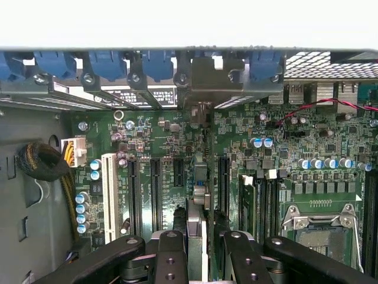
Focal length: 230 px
(1) Roughly how far is the spot at pixel (277, 177) from the motherboard near (178, 160) in the actual scene?
Solution: 8.9 cm
(2) Which is closest to the camera between the spot at pixel (85, 78) and the spot at pixel (333, 165)?
Solution: the spot at pixel (85, 78)
(3) The spot at pixel (291, 160) or the spot at pixel (179, 83): which one is farther away from the camera?
Solution: the spot at pixel (291, 160)
(4) Is the motherboard near (178, 160) less than 30 cm away from where the picture was taken? Return a boolean.
Solution: true
